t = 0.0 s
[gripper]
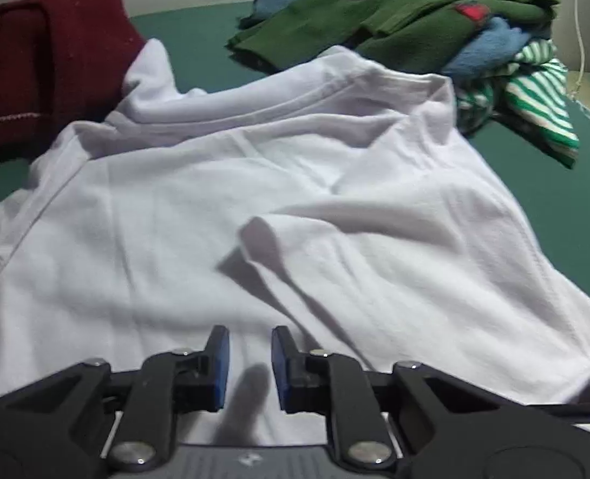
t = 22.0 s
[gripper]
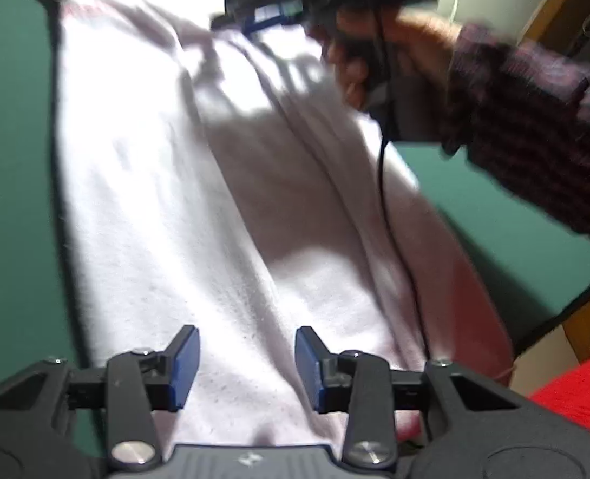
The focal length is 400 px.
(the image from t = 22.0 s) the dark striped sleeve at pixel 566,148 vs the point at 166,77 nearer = The dark striped sleeve at pixel 566,148.
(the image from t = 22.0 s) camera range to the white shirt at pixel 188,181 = 23.2 centimetres.
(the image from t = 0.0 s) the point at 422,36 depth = 26.8 centimetres.
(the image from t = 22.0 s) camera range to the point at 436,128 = 23.9 centimetres.
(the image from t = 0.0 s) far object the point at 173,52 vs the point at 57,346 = The point at 173,52.
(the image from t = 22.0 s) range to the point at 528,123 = 20.7 centimetres.
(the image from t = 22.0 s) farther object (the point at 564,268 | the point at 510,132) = The point at 564,268.
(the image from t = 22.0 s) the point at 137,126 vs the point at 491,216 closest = The point at 137,126.
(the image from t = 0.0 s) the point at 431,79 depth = 26.5 centimetres.
